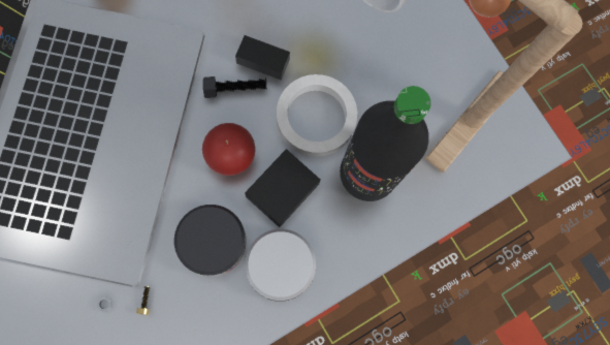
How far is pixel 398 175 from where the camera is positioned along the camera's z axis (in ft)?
2.41

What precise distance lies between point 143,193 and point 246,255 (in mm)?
151

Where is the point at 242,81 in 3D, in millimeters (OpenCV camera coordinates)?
(-81, -118, 900)

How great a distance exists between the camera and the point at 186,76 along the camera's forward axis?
0.90 m

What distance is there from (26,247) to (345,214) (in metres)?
0.39

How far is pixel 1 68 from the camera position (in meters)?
0.88

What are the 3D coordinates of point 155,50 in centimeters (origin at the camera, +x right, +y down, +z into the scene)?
(-19.5, -16.0, 90.9)

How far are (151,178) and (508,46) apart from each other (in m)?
1.02

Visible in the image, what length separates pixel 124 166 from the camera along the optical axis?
2.875ft

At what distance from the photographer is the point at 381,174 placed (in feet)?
2.39

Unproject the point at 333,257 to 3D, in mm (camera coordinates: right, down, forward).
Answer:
(36, 106, 876)

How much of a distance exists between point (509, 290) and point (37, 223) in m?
1.00

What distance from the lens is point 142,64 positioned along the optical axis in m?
0.90

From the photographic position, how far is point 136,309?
0.84 metres

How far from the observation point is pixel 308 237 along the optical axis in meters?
0.88

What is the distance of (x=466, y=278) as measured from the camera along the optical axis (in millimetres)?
1485
